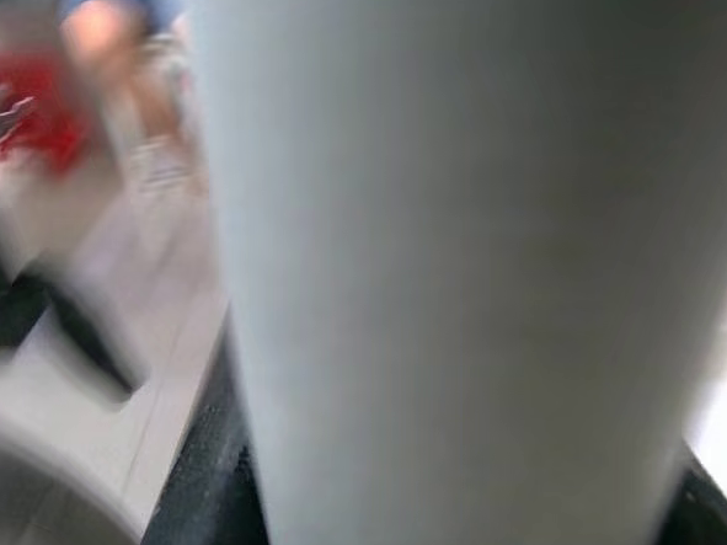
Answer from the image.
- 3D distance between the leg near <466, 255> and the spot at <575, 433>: 2.5 centimetres
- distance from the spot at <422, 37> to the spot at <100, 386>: 22.8 centimetres
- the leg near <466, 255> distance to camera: 4.7 centimetres
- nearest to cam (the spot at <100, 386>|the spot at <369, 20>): the spot at <369, 20>
